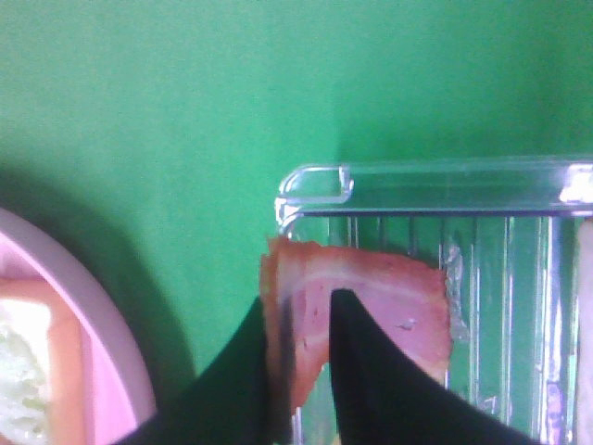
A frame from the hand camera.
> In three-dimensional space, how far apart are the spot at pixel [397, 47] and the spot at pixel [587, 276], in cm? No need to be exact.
10
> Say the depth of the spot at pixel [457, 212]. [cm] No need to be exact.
17
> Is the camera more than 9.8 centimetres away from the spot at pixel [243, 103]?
yes
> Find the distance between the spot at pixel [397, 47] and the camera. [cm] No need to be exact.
17
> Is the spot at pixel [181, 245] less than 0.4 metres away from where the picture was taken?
yes
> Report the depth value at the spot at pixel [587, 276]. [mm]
148
